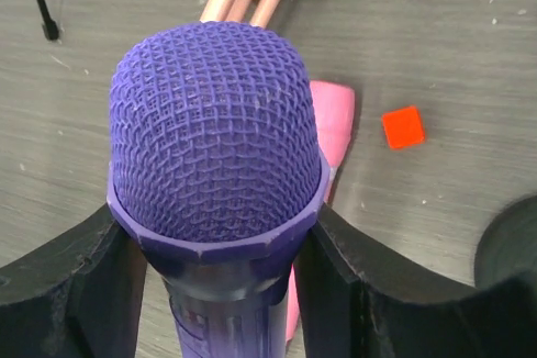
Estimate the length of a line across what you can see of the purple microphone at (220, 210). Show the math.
True size ~ 4.6 cm
Endpoints: (111, 210), (317, 210)
Size in the image = 317 - 111 = 206 px
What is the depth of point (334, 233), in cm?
10.4
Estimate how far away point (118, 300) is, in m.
0.101
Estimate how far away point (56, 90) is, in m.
0.525
